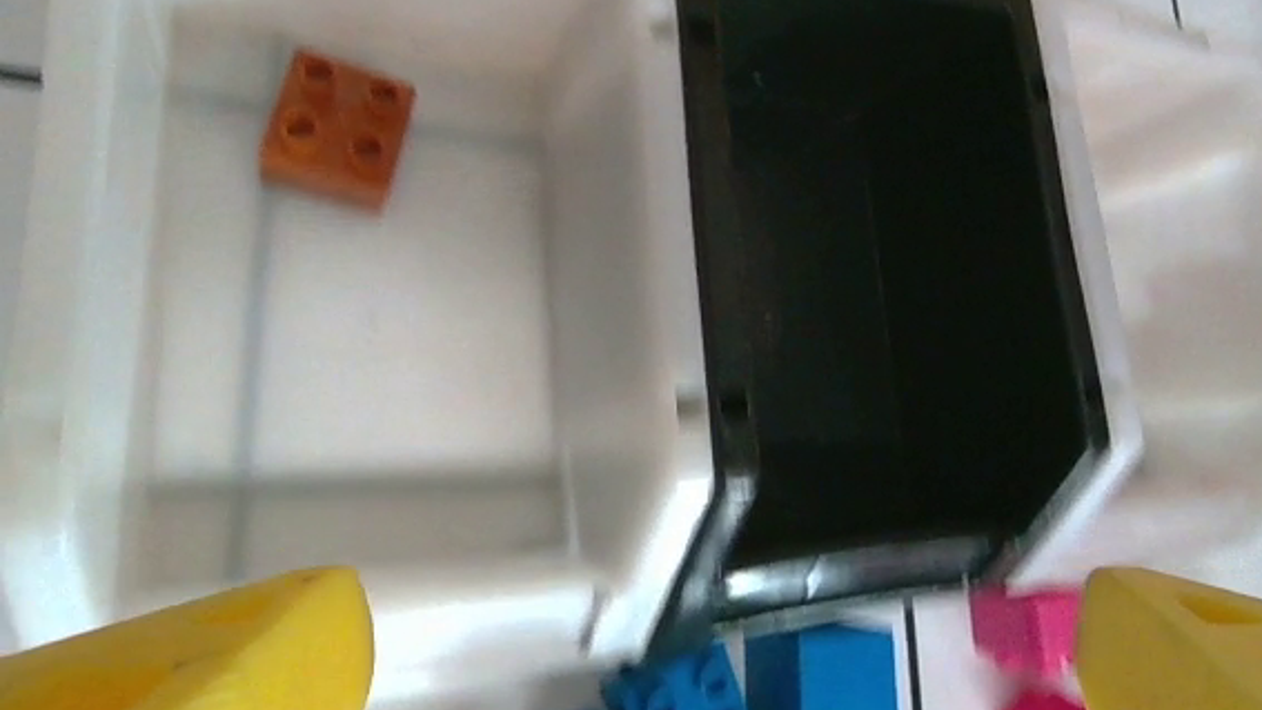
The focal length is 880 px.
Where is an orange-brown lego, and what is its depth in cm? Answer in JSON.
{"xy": [339, 123], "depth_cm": 22.5}
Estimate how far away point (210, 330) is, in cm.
21.8
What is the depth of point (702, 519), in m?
0.191
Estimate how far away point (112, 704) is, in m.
0.071
